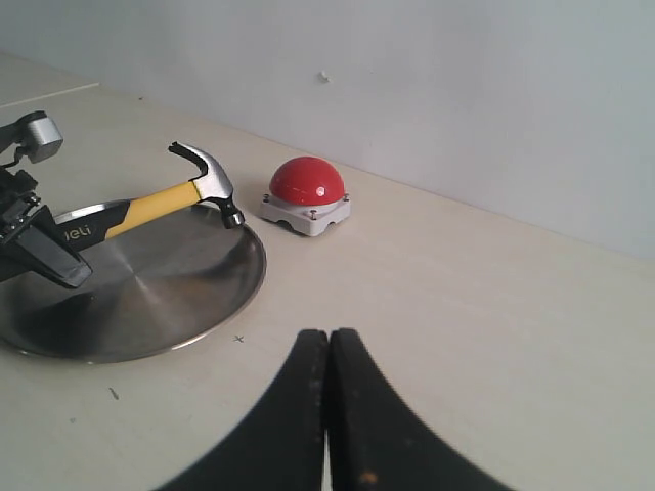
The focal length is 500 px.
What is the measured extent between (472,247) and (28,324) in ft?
1.535

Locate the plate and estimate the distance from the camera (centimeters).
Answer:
(164,297), 48.4 centimeters

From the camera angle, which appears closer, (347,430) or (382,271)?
(347,430)

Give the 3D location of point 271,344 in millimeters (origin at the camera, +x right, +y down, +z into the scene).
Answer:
(-48, 104, 445)

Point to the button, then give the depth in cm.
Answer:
(306, 181), 58.3 cm

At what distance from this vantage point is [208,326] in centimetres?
45.0

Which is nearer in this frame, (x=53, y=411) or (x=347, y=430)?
(x=347, y=430)

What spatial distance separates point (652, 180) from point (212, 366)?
0.503 meters

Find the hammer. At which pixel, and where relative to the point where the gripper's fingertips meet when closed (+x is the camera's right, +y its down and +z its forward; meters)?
[169,196], offset (-0.147, -0.059, 0.357)

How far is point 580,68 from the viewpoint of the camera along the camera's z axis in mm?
552

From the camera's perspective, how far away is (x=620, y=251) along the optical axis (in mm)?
617

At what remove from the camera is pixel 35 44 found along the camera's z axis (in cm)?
113.3

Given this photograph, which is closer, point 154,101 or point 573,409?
point 573,409

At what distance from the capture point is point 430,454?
0.069 meters

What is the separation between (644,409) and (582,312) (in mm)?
120

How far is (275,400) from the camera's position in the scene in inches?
3.32

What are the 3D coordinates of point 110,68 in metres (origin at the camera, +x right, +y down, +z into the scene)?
(-0.431, -0.315, 1.016)

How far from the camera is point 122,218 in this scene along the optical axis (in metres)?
0.444

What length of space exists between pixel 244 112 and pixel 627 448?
0.715 m

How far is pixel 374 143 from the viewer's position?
751 mm
